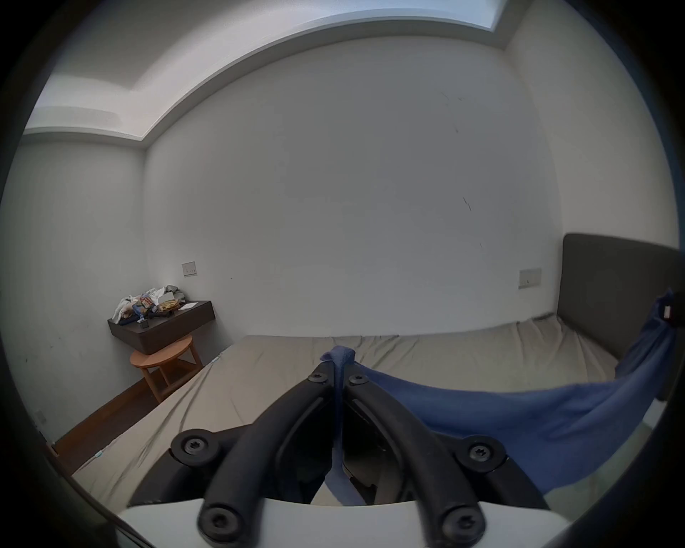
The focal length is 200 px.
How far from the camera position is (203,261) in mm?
1194

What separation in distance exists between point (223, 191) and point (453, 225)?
132.0 cm

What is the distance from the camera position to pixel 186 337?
971 mm

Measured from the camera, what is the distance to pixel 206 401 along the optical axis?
1.928 ft

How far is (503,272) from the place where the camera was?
2.743 ft

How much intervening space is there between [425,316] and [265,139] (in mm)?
1311

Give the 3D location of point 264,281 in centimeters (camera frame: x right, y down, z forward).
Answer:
(-45.2, 3.7, 111.3)

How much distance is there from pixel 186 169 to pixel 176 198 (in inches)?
9.55

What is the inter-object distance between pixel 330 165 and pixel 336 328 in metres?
0.85

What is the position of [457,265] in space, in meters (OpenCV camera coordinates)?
(0.553, -0.048, 0.887)

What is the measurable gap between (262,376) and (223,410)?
0.804 ft

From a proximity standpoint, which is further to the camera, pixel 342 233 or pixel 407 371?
pixel 342 233

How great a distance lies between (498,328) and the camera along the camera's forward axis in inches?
33.72

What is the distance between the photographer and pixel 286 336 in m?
1.15

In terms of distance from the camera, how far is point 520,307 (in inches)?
33.02

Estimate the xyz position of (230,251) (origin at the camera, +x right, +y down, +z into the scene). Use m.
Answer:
(-0.697, -0.147, 1.127)

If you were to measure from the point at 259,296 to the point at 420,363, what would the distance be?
3.068 ft

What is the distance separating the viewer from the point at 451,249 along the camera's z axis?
34.58 inches

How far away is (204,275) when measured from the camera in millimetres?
1217

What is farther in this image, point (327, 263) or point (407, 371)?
point (327, 263)

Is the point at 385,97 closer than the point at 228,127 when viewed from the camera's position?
Yes
